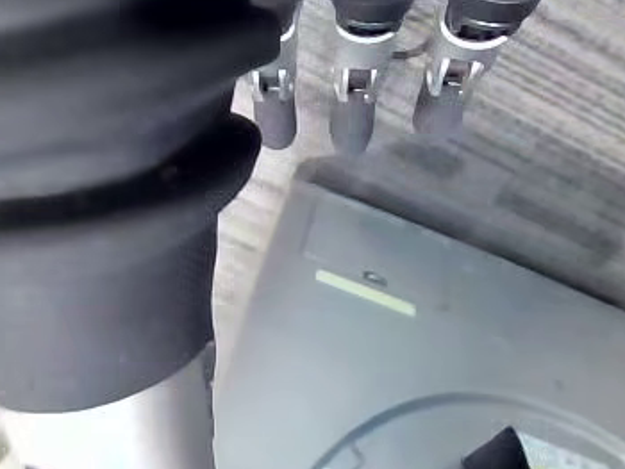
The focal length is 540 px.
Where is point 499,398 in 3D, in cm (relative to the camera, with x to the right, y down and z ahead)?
(15.9, 13.9, 47.1)

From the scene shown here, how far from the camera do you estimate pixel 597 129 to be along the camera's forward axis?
49.6cm

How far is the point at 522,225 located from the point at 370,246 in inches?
7.32

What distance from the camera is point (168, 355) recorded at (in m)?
0.07

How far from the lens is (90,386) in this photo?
6.4cm

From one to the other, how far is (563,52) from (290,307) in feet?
1.06

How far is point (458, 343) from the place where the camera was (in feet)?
1.63

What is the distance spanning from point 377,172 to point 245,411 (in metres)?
0.29

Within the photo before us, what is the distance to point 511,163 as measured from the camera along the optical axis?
53.9 cm

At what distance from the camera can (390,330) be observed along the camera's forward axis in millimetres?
478

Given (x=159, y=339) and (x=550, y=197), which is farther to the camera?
(x=550, y=197)

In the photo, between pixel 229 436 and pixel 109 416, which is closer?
pixel 109 416

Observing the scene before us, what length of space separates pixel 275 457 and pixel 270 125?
10.83 inches

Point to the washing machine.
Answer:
(491, 341)

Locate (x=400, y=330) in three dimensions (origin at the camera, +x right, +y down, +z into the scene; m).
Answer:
(0.077, 0.084, 0.482)

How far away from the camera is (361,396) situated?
1.414 feet

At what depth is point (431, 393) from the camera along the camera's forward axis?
0.45m

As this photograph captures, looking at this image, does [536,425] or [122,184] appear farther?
[536,425]
